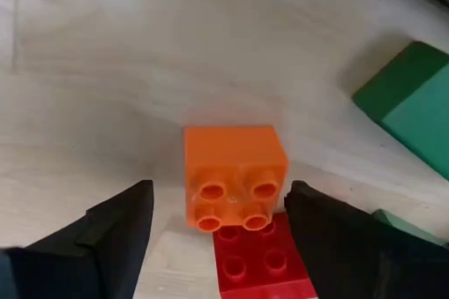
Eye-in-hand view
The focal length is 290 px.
Starting from the middle of the photo, should the arm slide right or left to touch the long green block at (417, 99)? Answer in JSON. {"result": "right"}
Tapping the red block at (260, 266) on its left side as the camera sees it: will that move the red block at (260, 266) away from the long green block at (417, 99)? Answer in JSON. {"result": "no"}
